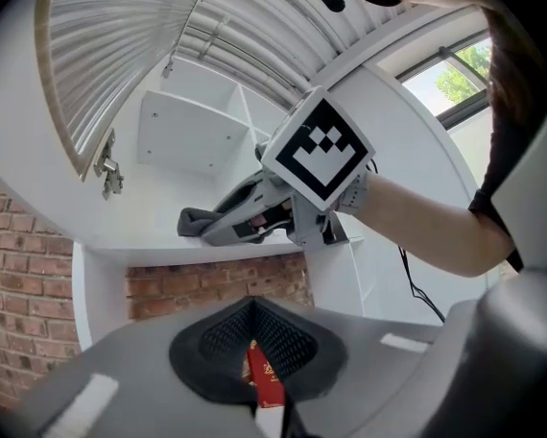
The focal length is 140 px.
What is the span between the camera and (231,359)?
0.066 meters

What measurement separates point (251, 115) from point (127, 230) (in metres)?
0.686

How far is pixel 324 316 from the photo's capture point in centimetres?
7.2

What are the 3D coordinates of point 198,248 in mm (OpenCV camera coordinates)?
(-96, 37, 167)

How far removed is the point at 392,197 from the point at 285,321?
16.4 centimetres

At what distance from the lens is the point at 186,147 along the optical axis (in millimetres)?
351

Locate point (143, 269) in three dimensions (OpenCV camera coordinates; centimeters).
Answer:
(-36.3, 14.0, 30.0)

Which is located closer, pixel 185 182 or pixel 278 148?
pixel 278 148

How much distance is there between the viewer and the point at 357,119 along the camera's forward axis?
1.093m

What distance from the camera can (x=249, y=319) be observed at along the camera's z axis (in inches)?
3.58

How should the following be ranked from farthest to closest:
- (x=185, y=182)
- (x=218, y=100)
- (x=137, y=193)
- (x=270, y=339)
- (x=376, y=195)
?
(x=218, y=100) → (x=185, y=182) → (x=137, y=193) → (x=376, y=195) → (x=270, y=339)

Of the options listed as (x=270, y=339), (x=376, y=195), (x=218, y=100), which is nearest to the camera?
(x=270, y=339)

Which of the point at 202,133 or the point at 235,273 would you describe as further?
the point at 235,273

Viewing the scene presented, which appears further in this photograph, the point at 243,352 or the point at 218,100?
the point at 218,100

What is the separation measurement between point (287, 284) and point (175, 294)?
0.492 meters

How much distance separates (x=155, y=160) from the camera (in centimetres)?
34.4

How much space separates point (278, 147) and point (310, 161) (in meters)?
0.024

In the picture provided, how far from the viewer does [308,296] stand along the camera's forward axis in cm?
73.9

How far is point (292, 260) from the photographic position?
0.744 metres

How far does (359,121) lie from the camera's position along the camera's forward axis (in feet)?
3.551

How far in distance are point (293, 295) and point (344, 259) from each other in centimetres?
30.9

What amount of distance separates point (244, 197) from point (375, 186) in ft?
0.518

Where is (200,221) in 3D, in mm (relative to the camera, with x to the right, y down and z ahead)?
(-87, 2, 159)
